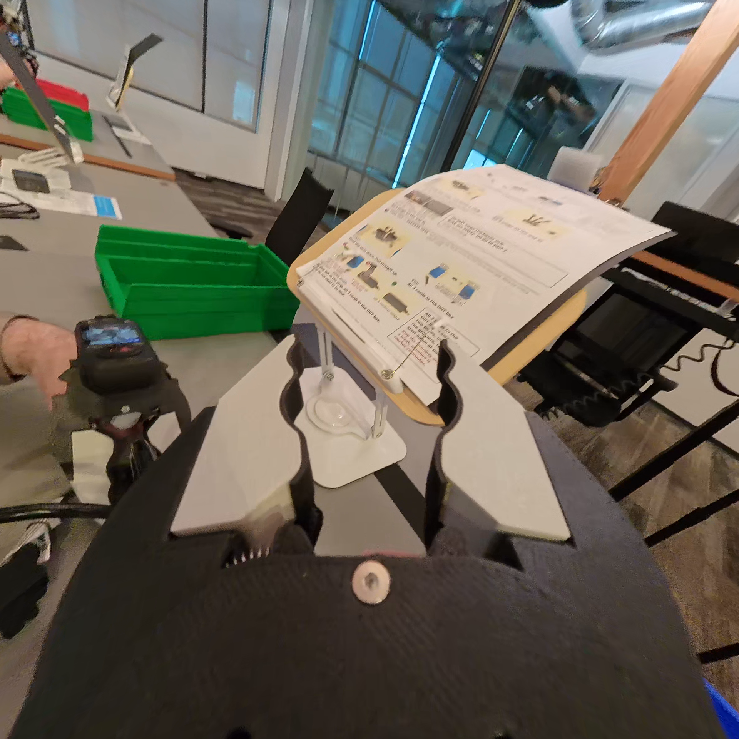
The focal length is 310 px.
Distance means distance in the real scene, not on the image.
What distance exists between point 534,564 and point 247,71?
5.924 metres

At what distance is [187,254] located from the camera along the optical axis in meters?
0.617

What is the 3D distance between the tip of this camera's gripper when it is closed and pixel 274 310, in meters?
0.481

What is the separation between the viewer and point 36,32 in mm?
3037

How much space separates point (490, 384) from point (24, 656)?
0.352 metres

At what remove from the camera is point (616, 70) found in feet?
9.321

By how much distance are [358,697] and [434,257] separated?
0.400m

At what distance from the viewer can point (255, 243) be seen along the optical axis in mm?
3276

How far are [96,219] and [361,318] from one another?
3.791 feet

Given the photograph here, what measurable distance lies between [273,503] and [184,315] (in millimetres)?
511

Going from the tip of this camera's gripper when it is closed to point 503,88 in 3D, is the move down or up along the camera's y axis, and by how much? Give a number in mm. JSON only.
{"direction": "up", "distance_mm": 3329}

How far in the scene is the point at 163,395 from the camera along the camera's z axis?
0.985 ft

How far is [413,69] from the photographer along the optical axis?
4.829m

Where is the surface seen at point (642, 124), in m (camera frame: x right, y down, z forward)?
(1.624, -1.457, 1.844)

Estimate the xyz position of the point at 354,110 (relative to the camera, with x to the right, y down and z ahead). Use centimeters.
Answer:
(-23.6, -402.8, 481.7)

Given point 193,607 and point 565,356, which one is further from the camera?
point 565,356

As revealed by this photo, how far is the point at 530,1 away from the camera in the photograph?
134.4cm

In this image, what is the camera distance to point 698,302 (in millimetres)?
2083

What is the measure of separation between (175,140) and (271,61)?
169.8 centimetres

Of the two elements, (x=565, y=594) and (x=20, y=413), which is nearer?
(x=565, y=594)

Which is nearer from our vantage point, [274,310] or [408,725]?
[408,725]

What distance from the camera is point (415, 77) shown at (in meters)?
4.917

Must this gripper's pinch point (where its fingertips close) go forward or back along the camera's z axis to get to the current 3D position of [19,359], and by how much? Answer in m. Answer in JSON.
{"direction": "forward", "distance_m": 0.139}

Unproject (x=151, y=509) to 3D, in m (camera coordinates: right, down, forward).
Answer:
(-0.045, 0.029, 0.064)

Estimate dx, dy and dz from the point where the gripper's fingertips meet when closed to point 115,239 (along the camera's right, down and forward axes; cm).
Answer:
(-44.0, -20.9, 38.3)

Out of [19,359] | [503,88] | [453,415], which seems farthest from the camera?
[503,88]

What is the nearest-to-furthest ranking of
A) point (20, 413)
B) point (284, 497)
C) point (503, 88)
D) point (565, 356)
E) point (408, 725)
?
1. point (408, 725)
2. point (284, 497)
3. point (20, 413)
4. point (565, 356)
5. point (503, 88)
